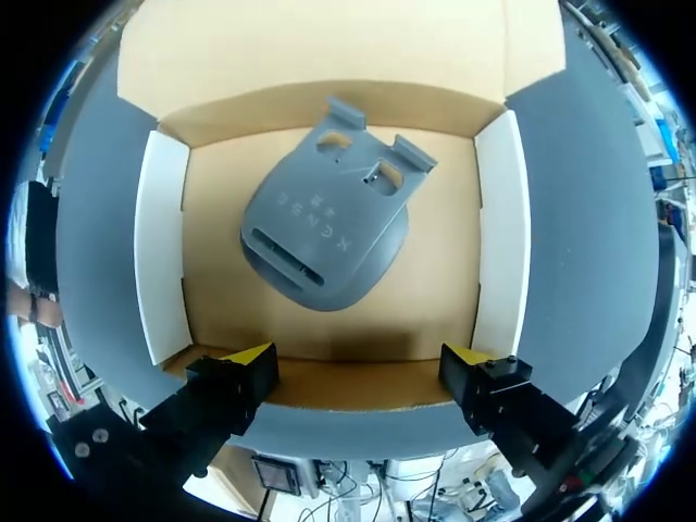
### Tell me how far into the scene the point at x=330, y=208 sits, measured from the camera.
That's 4.5 in.

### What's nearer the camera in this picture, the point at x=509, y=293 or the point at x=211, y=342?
The closer one is the point at x=509, y=293.

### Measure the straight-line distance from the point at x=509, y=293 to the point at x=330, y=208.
Close to 4.2 in.

